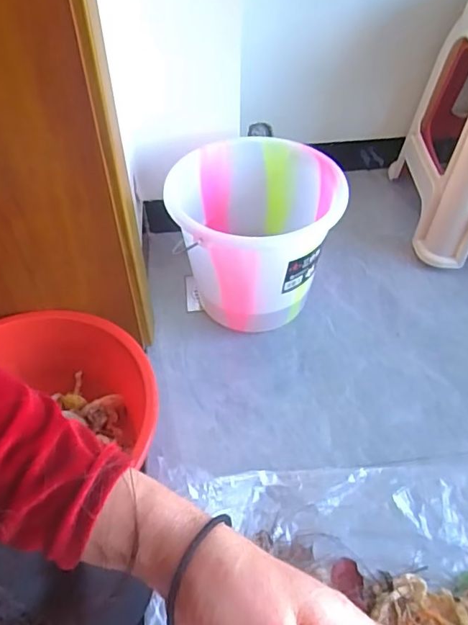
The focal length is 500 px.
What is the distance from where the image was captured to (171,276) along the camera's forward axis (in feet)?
3.511

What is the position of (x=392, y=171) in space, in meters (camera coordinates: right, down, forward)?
(0.410, -0.366, 1.280)

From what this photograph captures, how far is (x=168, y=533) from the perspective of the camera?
0.257 meters

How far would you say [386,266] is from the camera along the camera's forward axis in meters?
1.089

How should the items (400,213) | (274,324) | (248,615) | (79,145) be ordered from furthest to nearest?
(400,213), (274,324), (79,145), (248,615)

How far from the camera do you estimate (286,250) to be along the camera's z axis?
0.765m

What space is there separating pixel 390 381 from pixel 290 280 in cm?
25.5

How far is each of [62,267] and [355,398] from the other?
0.529 m

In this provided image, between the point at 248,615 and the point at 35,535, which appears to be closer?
the point at 248,615

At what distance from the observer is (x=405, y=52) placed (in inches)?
53.88

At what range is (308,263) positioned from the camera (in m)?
0.841

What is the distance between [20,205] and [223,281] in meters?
0.326

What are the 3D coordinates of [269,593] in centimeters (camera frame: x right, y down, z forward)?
(1.6, 12.3, 23.3)

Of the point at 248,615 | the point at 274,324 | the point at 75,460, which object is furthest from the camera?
the point at 274,324

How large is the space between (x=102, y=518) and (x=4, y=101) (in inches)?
19.42

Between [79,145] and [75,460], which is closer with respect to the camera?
[75,460]

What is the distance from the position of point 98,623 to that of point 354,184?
1.072m

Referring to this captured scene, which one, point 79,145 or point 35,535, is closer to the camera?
point 35,535

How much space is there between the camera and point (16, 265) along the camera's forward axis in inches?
29.17

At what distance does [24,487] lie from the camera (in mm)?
257

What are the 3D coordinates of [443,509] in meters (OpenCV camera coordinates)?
(0.295, 0.274, 0.731)

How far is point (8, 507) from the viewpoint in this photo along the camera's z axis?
25.7 cm

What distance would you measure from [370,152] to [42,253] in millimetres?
926
